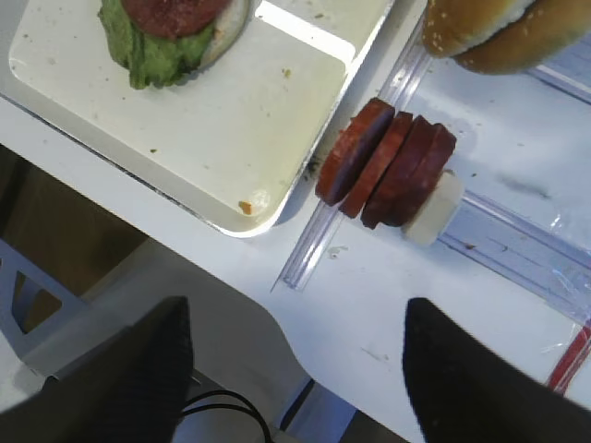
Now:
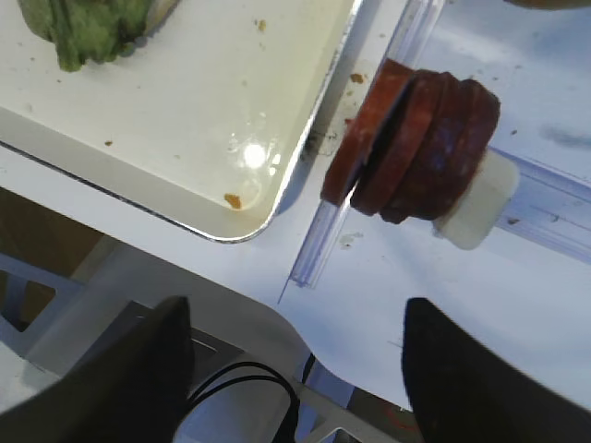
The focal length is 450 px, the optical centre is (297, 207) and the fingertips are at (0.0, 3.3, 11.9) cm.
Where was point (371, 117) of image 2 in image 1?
[358, 129]
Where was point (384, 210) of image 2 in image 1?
[364, 214]
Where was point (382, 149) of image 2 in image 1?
[365, 160]
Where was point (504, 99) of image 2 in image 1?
[467, 148]
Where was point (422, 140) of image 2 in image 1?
[394, 156]
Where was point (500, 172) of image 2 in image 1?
[451, 187]
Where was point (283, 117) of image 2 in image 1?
[293, 145]
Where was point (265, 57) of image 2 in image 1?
[286, 98]
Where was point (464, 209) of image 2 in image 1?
[424, 215]
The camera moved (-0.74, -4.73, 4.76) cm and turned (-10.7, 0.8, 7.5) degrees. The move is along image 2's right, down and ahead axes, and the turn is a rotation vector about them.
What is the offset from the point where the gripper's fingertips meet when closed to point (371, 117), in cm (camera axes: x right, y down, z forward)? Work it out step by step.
Match in image 1: (358, 129)
Lens distortion: small
Without the rotation = (358, 129) rotated by (10.7, -0.8, -7.5) degrees = (338, 31)
Parallax in y = 31 − 117 = -86 px
Pixels from centre = 31 − 207 = -176 px
Depth = (focal length × move down − pixels from centre × move ahead) / parallax = (450 × (-4.73) − (-176) × 4.76) / (-86) = (-2128.5 − (-837.76)) / (-86) = -1290.74 / (-86) = 15.0 cm
Right of the camera = (x − centre x) × depth / focal length = (371 − 297) × 15.0 / 450 = 2.5 cm
Down from the camera = (y − centre y) × depth / focal length = (117 − 207) × 15.0 / 450 = -3.0 cm
From the fingertips = (right, down, depth) − fingertips = (2.5, -3.0, 15.0) − (0.0, 3.3, 11.9) = (2.5, -6.3, 3.1) cm
Between the fingers? no
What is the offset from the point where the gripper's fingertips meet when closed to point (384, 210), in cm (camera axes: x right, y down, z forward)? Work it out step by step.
Match in image 1: (364, 214)
Lens distortion: small
Without the rotation = (364, 214) rotated by (10.7, -0.8, -7.5) degrees = (353, 121)
Parallax in y = 121 − 210 = -89 px
Pixels from centre = 121 − 207 = -86 px
Depth = (focal length × move down − pixels from centre × move ahead) / parallax = (450 × (-4.73) − (-86) × 4.76) / (-89) = (-2128.5 − (-409.36)) / (-89) = -1719.14 / (-89) = 19.3 cm
Right of the camera = (x − centre x) × depth / focal length = (384 − 297) × 19.3 / 450 = 3.7 cm
Down from the camera = (y − centre y) × depth / focal length = (210 − 207) × 19.3 / 450 = 0.1 cm
From the fingertips = (right, down, depth) − fingertips = (3.7, 0.1, 19.3) − (0.0, 3.3, 11.9) = (3.7, -3.2, 7.4) cm
Between the fingers? no
